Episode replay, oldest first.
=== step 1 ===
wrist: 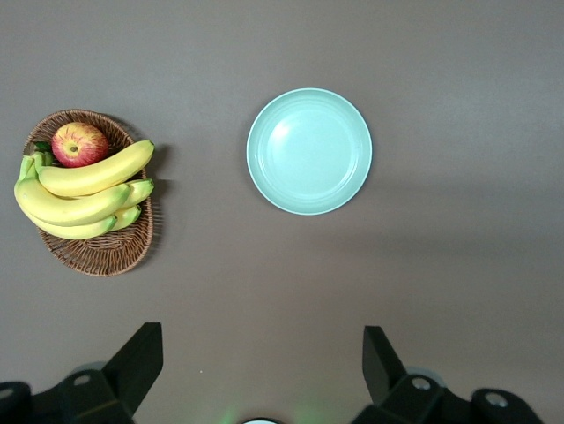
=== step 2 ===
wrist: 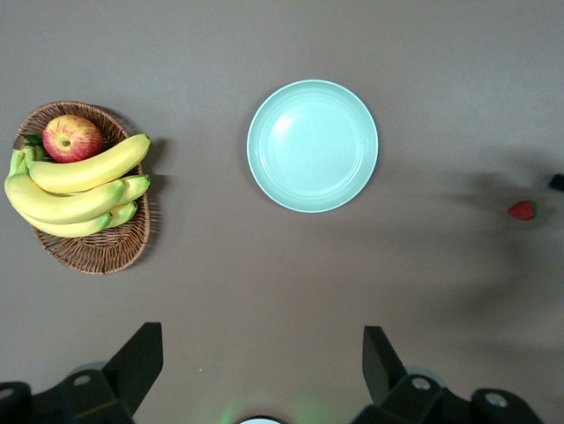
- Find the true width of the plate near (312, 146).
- Approx. 198 mm
